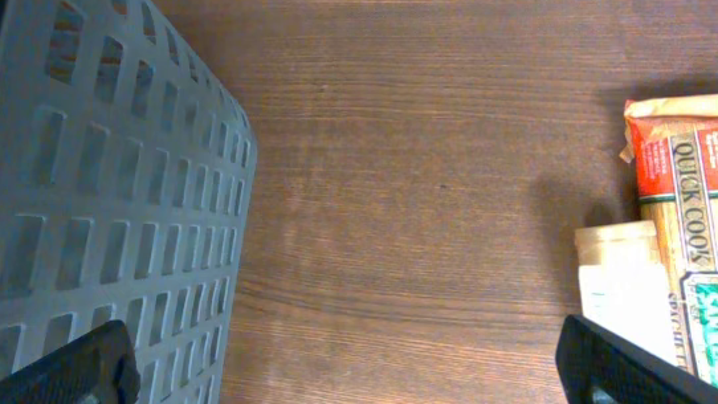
From this vantage point, how far off is the point at (244, 129), in m? Leave out the unit.
Answer: 0.339
How far into the scene is the point at (54, 319), counting from the camera, in m? Leave out the unit.
Answer: 0.154
Does the point at (309, 392) fall at a range of less than 0.7 m from the camera?
Answer: Yes.
The point at (237, 402) nearer to the lens than the point at (690, 294)?
Answer: No.
Depth estimate for the point at (119, 265), please. In m, please. Leave out the unit.
Answer: 0.189
I want to know how far the point at (709, 47) is from the camera. In m, please. Leave out the unit.
Answer: 0.329
Estimate the distance that separates the point at (244, 129) and the point at (690, 294). In m, please. Leave out the unit.
Answer: 0.335
